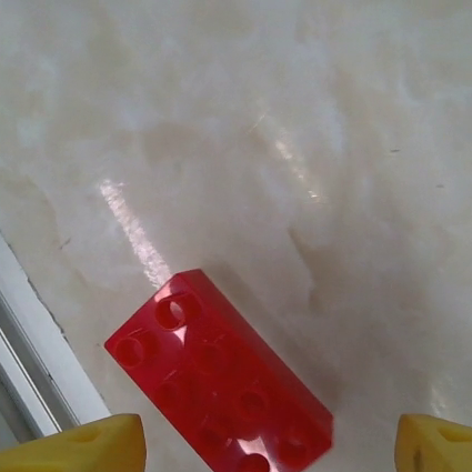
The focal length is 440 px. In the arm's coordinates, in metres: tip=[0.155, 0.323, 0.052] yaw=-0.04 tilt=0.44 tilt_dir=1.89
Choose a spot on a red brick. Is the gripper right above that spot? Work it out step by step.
Red brick: at (220, 389)
Spot straight below the gripper: (284, 399)
Error right in the image ≈ -0.017 m
Error up in the image ≈ 0.002 m
Image right, in the arm's axes = (cos(yaw), sin(yaw)) = (cos(-0.04), sin(-0.04)) = (0.999, -0.040)
Image up, in the arm's axes = (-sin(yaw), cos(yaw)) = (0.040, 0.999)
Move = error right · image right + error up · image up = -0.017 · (0.999, -0.040) + 0.002 · (0.040, 0.999) = (-0.017, 0.003) m
Target = tip + move = (0.155, 0.323) + (-0.017, 0.003) = (0.138, 0.326) m
Distance to move = √((-0.017)² + 0.003²) = 0.017 m
Lined up (within 0.02 m)? 0.017 < 0.02, so yes
